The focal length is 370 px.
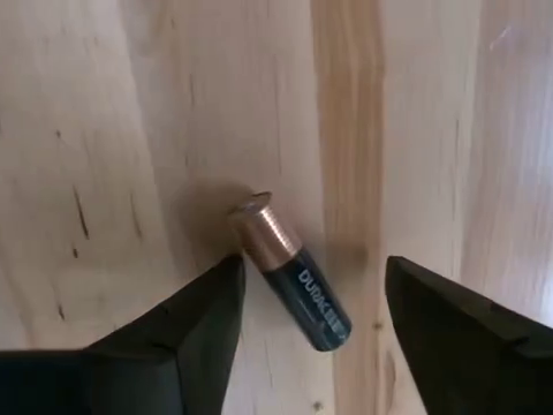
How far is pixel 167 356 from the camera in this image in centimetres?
5.5

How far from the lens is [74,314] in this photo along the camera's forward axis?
0.098 m

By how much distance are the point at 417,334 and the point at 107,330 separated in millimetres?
80

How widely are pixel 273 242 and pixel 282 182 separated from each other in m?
0.016

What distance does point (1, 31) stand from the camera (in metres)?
0.076

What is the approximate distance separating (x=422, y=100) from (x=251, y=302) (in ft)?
0.228

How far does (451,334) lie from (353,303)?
39 mm

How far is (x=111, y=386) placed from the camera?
0.039 m

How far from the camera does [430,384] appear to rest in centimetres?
8.0

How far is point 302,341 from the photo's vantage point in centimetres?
11.2

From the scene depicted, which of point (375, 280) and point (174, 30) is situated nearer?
point (174, 30)

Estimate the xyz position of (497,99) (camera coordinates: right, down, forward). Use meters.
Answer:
(0.057, -0.028, 0.095)

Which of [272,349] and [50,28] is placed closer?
[50,28]

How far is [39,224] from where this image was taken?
8.9 cm

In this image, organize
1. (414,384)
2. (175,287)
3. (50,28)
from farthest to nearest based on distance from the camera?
(414,384) → (175,287) → (50,28)

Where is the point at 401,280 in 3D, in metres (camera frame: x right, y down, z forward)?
(0.032, 0.018, 0.094)

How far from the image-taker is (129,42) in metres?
0.079

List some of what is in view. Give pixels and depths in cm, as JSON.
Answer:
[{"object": "copper-topped black battery", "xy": [290, 277], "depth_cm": 9.0}]
